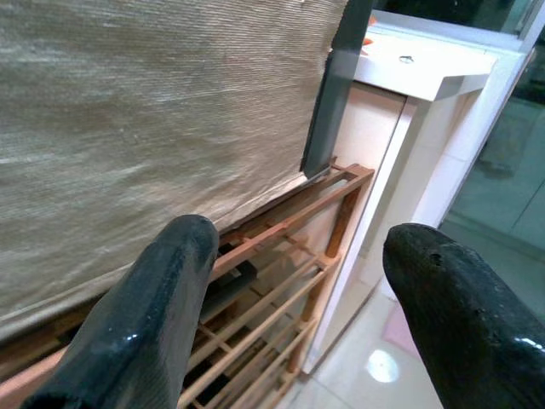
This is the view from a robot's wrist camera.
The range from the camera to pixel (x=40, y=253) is 17.8 cm.
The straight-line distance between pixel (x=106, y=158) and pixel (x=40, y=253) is 6.1 cm.
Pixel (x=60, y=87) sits 15.3 cm from the camera.
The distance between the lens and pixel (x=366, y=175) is 56.1 cm.
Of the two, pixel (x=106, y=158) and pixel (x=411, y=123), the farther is pixel (x=411, y=123).
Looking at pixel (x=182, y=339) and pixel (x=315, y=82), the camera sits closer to pixel (x=182, y=339).
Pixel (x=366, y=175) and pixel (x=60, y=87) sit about 47.9 cm from each other.
